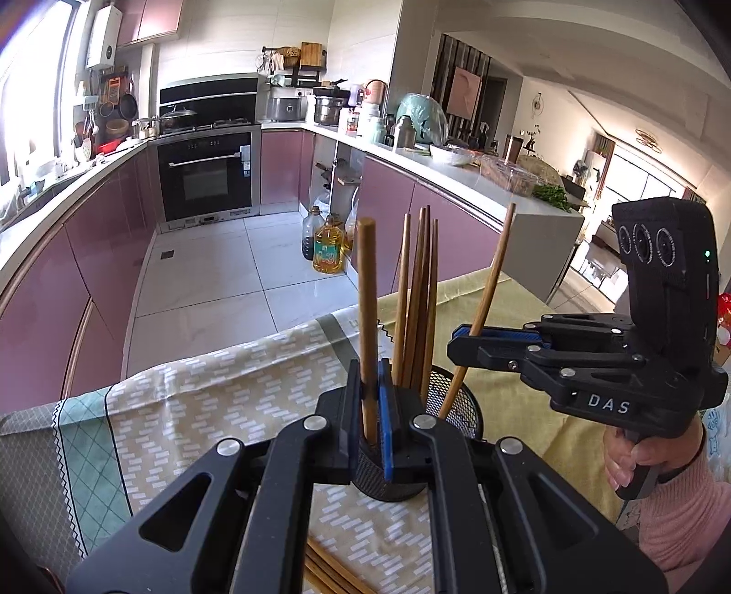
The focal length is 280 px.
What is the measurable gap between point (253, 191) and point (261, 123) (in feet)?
1.860

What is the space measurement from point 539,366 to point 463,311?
29.5 cm

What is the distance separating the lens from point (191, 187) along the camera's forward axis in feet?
5.703

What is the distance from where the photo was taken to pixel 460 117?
3.026 meters

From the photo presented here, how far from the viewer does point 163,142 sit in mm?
1397

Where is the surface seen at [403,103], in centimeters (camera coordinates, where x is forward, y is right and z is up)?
(137.0, 21.4, 113.6)

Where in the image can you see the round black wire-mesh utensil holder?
[462,407]

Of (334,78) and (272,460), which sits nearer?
(272,460)

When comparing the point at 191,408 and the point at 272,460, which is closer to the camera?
the point at 272,460

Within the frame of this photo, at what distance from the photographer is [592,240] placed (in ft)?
11.539

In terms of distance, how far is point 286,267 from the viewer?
5.555 feet

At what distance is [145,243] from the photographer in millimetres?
1474

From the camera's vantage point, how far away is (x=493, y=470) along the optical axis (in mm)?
61

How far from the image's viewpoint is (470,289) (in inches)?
17.85

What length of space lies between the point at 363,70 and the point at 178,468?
2.211 metres

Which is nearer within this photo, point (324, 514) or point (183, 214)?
point (324, 514)

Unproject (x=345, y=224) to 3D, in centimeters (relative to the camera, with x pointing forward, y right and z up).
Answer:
(169.0, -13.6, 43.9)

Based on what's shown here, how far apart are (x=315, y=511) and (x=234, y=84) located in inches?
106.04

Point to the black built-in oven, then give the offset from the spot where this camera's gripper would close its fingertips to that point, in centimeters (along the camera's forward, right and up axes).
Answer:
(206, 178), offset (163.7, -123.4, 93.4)
